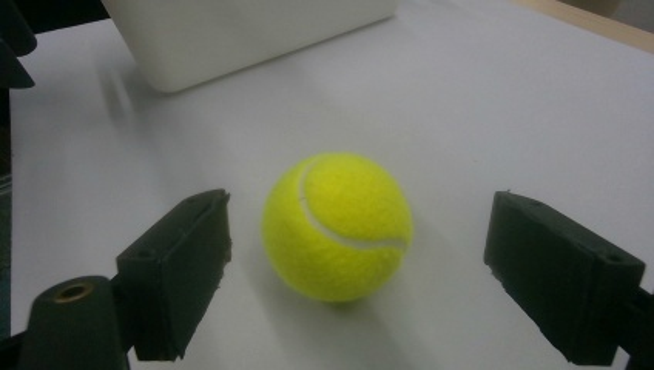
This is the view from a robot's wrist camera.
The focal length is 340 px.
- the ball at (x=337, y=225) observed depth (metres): 0.123
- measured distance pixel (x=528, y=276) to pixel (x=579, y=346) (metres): 0.017
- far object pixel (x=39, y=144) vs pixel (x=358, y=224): pixel (x=39, y=144)
